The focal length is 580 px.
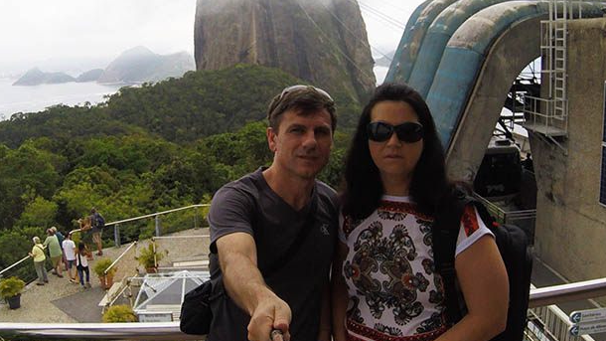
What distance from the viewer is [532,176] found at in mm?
17708

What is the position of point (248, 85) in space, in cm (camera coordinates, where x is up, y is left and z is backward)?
(453, 292, -3011)

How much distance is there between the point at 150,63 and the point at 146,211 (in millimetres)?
35173

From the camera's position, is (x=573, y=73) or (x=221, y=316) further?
(x=573, y=73)

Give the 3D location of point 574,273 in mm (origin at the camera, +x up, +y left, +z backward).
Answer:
(-2211, -5946, -13448)

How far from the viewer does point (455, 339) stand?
1178 mm

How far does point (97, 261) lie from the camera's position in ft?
38.3

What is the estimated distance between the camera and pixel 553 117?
13.3 metres

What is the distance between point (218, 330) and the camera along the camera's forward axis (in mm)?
1306

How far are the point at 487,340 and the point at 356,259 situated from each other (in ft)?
0.96

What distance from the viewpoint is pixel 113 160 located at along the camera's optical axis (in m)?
22.3

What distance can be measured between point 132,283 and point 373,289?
944 centimetres

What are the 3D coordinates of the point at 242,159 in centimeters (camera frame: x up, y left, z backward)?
(47, 234, -2193)

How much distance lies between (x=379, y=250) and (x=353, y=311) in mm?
159

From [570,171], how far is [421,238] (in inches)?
517

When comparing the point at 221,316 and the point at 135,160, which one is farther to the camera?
the point at 135,160

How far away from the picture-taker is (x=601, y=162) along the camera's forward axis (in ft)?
39.1

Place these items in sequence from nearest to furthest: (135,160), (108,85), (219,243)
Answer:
1. (219,243)
2. (135,160)
3. (108,85)

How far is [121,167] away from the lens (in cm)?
2222

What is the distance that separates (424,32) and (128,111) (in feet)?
59.9

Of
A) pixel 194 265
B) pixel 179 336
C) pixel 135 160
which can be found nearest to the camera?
pixel 179 336

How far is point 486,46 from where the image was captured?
1311 cm
